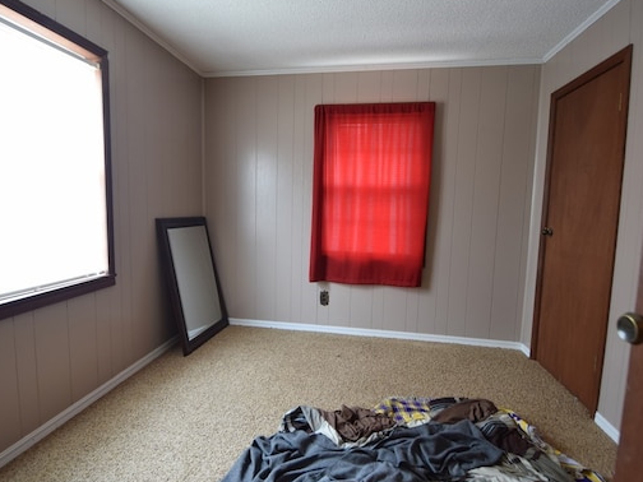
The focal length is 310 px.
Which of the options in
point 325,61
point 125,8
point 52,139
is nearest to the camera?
point 52,139

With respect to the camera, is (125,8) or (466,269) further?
(466,269)

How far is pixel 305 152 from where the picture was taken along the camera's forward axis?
2850 millimetres

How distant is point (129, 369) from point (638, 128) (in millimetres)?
3364

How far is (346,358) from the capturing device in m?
2.50

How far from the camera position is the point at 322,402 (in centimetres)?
194

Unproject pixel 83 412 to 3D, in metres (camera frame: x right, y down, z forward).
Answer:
(-1.39, 0.99, 1.76)

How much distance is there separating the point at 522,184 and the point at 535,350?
1.36 m

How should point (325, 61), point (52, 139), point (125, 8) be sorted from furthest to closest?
point (325, 61) > point (125, 8) > point (52, 139)

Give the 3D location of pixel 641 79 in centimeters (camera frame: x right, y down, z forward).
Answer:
(163, -83, 160)

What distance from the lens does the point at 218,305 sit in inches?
119

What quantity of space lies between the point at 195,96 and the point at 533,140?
9.83 ft

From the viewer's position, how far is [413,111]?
2626 mm

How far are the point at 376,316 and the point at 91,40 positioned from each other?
293cm

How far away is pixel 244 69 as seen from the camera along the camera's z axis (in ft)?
9.25

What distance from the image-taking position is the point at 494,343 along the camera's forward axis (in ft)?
9.18

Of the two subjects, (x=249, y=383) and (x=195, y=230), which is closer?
(x=249, y=383)

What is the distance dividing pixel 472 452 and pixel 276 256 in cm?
210

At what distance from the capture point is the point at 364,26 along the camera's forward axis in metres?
2.10

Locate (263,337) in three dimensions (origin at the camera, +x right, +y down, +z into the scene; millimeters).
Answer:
(-548, 890, 2862)

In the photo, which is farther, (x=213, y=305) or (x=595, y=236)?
(x=213, y=305)

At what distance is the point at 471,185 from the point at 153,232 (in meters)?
2.66

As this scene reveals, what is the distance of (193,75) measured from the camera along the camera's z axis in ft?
9.06
